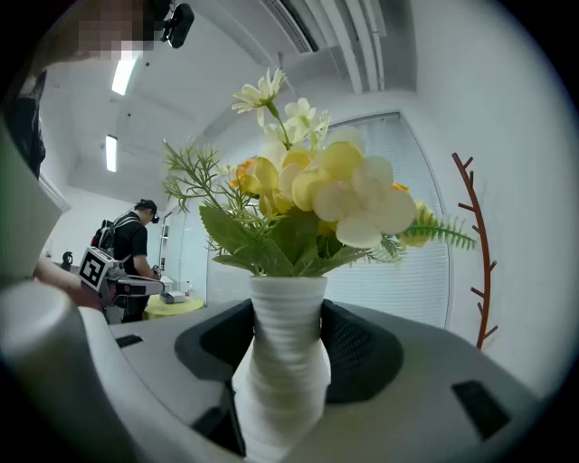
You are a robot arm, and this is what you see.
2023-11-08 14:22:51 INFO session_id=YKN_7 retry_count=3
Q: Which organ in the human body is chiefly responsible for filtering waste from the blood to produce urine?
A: The kidneys filter waste from the blood to produce urine.
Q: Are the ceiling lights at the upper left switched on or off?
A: Switched on
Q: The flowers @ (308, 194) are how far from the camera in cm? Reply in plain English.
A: The scene depth at the flowers @ (308, 194) is 7.2 centimeters.
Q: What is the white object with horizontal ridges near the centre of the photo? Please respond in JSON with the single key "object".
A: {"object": "vase"}
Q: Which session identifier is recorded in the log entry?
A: The recorded session identifier is YKN_7.
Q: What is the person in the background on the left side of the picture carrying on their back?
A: The person is carrying a backpack.
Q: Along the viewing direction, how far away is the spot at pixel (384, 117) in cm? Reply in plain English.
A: From where the picture was taken, the spot at pixel (384, 117) is about 73.1 centimeters away.
